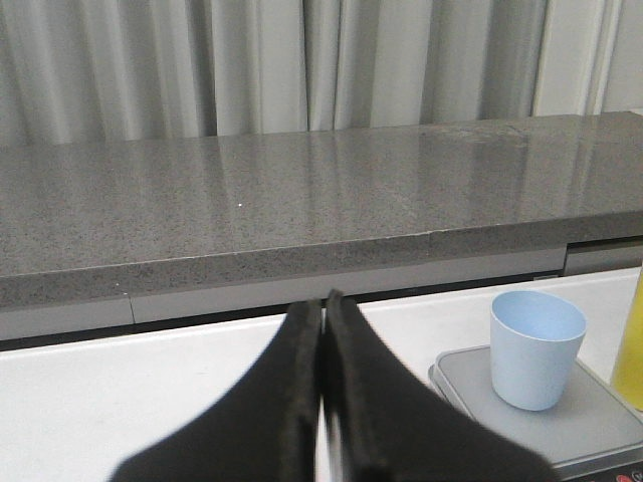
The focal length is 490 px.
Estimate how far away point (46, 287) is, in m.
0.559
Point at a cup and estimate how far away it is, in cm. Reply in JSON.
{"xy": [539, 328], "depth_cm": 44.7}
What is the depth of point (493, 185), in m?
0.793
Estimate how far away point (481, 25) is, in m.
1.189
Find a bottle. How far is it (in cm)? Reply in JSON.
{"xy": [628, 367], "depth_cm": 47.2}
